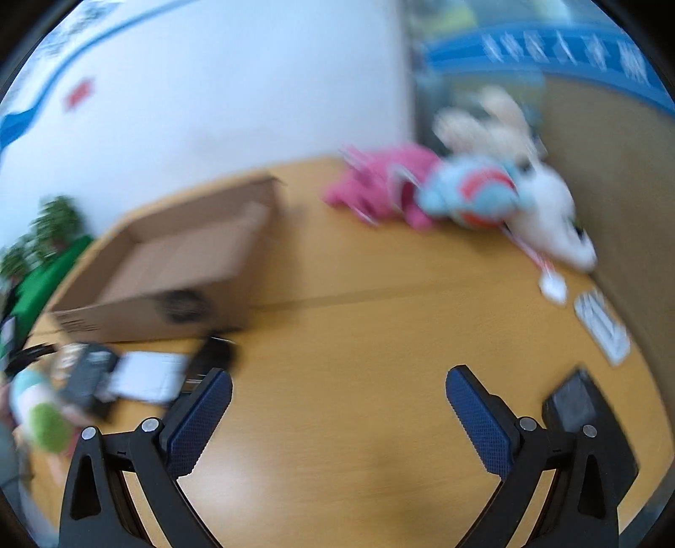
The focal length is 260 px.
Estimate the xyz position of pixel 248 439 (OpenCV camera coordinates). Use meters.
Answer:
(-0.078, 0.128, 0.192)

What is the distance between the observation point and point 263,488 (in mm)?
158

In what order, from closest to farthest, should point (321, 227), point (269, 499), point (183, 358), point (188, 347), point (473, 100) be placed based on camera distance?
1. point (269, 499)
2. point (183, 358)
3. point (188, 347)
4. point (321, 227)
5. point (473, 100)

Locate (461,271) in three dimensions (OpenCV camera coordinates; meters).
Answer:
(0.166, -0.029, 0.324)

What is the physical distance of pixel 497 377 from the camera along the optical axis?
0.21 m

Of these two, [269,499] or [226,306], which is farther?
[226,306]

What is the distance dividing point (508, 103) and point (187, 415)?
58.9 cm

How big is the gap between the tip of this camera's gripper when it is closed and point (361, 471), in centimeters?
10.9

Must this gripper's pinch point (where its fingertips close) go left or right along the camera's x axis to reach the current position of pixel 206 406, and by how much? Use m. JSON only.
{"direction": "left", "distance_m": 0.051}

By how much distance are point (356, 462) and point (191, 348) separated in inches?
8.78

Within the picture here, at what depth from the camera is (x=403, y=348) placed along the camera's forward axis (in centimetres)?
24.9

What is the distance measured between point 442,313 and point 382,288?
3.15 inches

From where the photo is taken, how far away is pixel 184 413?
0.232 ft

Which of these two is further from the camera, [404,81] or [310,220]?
[404,81]

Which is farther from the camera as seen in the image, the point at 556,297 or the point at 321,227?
the point at 321,227

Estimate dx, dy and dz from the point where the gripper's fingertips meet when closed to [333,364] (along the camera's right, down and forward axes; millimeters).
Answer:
(-6, 33, 116)

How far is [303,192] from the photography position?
600 millimetres

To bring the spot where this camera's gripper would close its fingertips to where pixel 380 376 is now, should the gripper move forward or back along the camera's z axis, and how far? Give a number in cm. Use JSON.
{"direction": "forward", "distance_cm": 10.0}

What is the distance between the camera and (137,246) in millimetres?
518

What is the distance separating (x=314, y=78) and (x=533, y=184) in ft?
2.68

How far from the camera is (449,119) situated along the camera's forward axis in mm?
361

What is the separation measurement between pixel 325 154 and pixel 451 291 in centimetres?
81.7

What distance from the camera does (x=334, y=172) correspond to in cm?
70.5

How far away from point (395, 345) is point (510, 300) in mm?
165

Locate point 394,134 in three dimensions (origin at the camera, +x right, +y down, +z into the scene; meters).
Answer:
(0.216, -0.613, 0.858)

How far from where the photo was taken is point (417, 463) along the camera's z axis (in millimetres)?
165

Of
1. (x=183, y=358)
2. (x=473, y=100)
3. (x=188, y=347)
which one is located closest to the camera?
(x=183, y=358)
